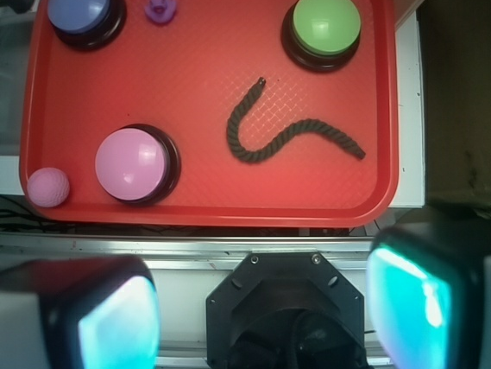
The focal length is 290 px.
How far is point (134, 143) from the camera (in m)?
0.271
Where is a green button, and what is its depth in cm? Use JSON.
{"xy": [326, 18], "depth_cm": 28.5}
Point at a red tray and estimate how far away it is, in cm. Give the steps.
Position in the image: (380, 91)
Endpoints: (25, 94), (396, 94)
Span in pixels = 396 − 25 = 371 px
Physical span ≈ 40.5 cm
Distance = focal length × physical span ÷ span in pixels = 290 × 40.5 ÷ 371 = 31.7 cm
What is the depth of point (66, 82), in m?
0.306
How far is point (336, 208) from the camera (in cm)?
30.8
